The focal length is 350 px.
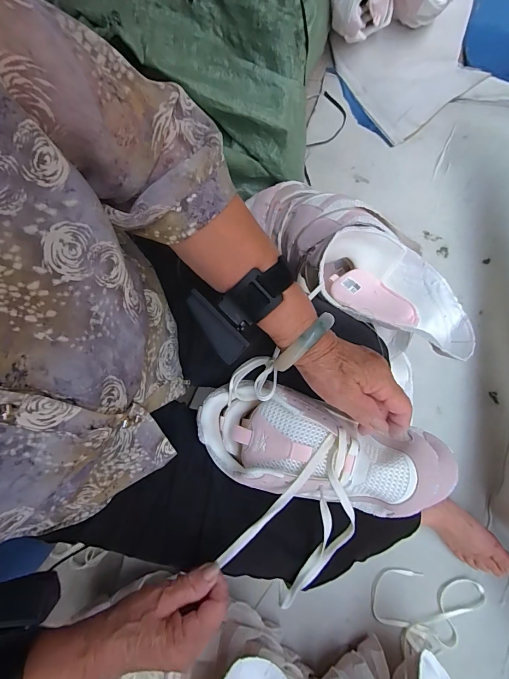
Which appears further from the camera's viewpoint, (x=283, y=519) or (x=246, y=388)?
(x=246, y=388)

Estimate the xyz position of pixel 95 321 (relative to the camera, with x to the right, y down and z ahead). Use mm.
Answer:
(-103, -11, 228)

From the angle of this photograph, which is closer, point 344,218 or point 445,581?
point 344,218

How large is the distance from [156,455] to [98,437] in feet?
0.333

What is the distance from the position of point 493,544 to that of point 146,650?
61.2cm

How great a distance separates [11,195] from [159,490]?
317 millimetres

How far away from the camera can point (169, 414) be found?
0.412 m

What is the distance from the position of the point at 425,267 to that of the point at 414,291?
0.036 meters

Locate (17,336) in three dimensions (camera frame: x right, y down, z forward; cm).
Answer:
(-12.5, -0.2, 18.6)

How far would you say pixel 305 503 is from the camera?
36.7 centimetres

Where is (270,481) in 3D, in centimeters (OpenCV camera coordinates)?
(1.6, 13.7, 34.1)

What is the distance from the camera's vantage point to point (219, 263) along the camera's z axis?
0.278 metres

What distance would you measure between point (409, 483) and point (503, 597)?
552mm

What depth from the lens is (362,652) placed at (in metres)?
0.597

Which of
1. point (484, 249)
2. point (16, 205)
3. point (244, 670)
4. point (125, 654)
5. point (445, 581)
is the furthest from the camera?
point (484, 249)

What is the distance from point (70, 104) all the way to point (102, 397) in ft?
0.558

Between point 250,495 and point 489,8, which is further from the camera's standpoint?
point 489,8

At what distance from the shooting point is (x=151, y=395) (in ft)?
1.064

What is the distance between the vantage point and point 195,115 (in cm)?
26.7

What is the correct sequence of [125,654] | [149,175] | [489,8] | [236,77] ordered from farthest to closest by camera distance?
[489,8], [236,77], [125,654], [149,175]

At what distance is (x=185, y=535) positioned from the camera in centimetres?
38.2

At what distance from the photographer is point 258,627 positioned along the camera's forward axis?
0.600 meters

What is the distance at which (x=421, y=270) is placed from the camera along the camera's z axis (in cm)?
49.7
